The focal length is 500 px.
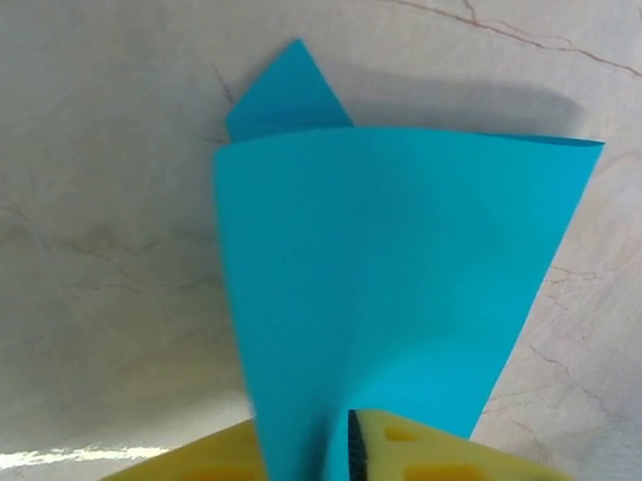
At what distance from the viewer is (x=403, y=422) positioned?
0.08 meters

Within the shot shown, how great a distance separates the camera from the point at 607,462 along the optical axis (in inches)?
8.71

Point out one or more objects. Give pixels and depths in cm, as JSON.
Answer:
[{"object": "paper plane", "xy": [368, 308], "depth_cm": 9.8}]

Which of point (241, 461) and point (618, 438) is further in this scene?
point (618, 438)

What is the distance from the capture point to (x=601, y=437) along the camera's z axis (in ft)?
0.66

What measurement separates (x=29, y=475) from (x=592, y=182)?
0.13m

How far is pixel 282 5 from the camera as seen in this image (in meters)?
0.07

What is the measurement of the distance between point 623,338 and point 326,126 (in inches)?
5.74

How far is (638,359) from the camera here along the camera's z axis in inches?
7.16

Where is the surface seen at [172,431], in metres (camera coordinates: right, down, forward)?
(-0.029, 0.038, 0.096)

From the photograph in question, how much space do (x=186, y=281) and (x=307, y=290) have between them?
21 millimetres

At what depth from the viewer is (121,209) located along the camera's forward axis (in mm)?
72

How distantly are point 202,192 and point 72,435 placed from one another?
0.164 ft

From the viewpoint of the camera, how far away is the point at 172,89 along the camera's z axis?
6.8 cm

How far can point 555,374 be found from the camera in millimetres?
157

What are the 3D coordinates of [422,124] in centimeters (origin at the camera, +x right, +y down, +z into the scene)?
(1.8, -2.1, 8.9)

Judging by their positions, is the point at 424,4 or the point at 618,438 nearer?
the point at 424,4

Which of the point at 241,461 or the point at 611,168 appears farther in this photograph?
the point at 611,168
